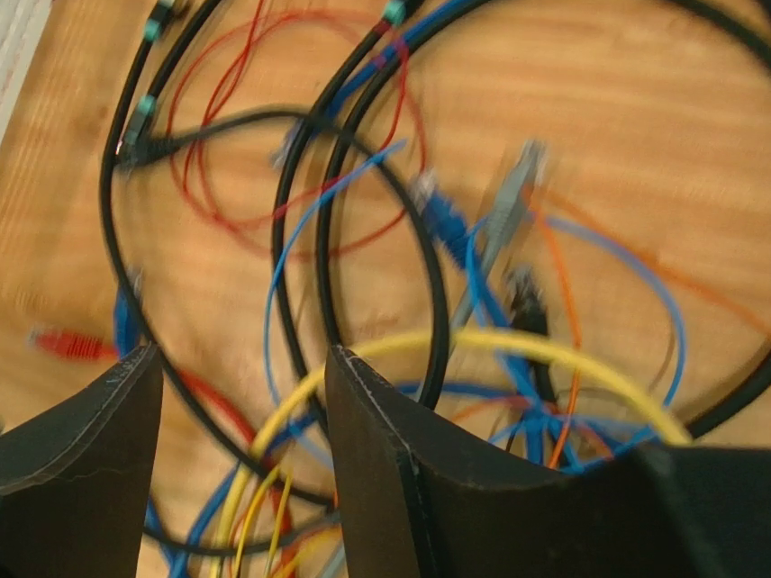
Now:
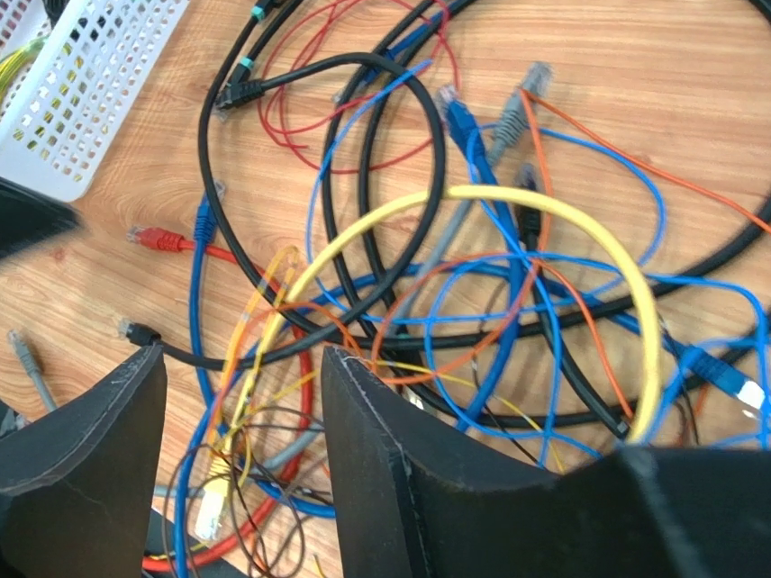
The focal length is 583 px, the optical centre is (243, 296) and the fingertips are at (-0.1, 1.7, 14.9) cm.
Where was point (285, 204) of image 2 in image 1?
[224, 298]
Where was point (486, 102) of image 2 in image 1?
[460, 167]
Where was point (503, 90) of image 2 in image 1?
[479, 152]
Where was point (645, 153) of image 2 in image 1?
[652, 246]
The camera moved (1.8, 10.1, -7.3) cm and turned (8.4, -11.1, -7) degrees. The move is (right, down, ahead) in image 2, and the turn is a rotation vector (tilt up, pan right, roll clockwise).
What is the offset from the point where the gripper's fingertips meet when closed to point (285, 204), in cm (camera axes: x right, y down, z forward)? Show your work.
In image 1: (224, 298)
Lens distortion: small
Corrected for the turn = (224, 298) rotated by (-8.4, 11.1, 7) degrees = (333, 389)
Parallax in y = 389 − 204 = 185 px
Pixels from centre = 389 − 296 = 93 px
Depth = (focal length × move down − pixels from centre × move ahead) ÷ parallax = (583 × 10.1 − 93 × (-7.3)) ÷ 185 = (5888.3 − (-678.9)) ÷ 185 = 6567.2 ÷ 185 = 35.5 cm
Right of the camera = (x − centre x) × depth ÷ focal length = (285 − 243) × 35.5 ÷ 583 = 2.6 cm
Down from the camera = (y − centre y) × depth ÷ focal length = (204 − 296) × 35.5 ÷ 583 = -5.6 cm
From the fingertips = (right, down, depth) − fingertips = (2.6, -5.6, 35.5) − (-0.1, 1.7, 14.9) = (2.7, -7.3, 20.6) cm
Between the fingers? no
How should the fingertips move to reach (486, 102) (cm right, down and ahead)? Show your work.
In image 1: (460, 167)
Lens distortion: small
Corrected for the turn = (460, 167) rotated by (-8.4, 11.1, 7) degrees = (605, 283)
Parallax in y = 283 − 102 = 181 px
Pixels from centre = 283 − 296 = -13 px
Depth = (focal length × move down − pixels from centre × move ahead) ÷ parallax = (583 × 10.1 − (-13) × (-7.3)) ÷ 181 = (5888.3 − 94.9) ÷ 181 = 5793.4 ÷ 181 = 32.0 cm
Right of the camera ≈ 13.5 cm
Down from the camera ≈ -10.8 cm
From the fingertips = (right, down, depth) − fingertips = (13.5, -10.8, 32.0) − (-0.1, 1.7, 14.9) = (13.6, -12.5, 17.1) cm
Between the fingers? no
